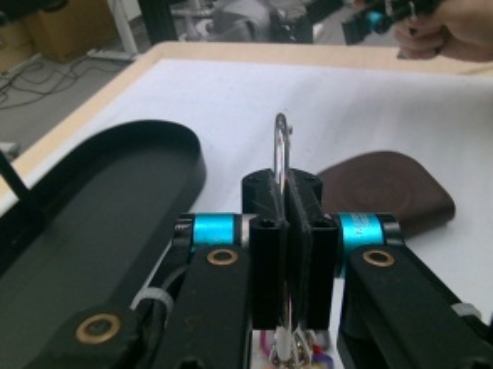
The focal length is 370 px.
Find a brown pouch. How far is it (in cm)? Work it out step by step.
Position in the image: (381, 182)
Opposite edges: (323, 171), (455, 211)
Apparent size = √((455 − 323)² + (211 − 171)²) = 138 px
True size ≈ 10.8 cm
Distance from the camera = focal length × true size ÷ apparent size = 370 × 10.8 ÷ 138 = 29.0 cm
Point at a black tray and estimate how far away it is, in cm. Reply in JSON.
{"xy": [36, 272], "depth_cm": 32.0}
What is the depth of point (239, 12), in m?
1.85
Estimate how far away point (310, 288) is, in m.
0.09
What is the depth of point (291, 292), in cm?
9.2
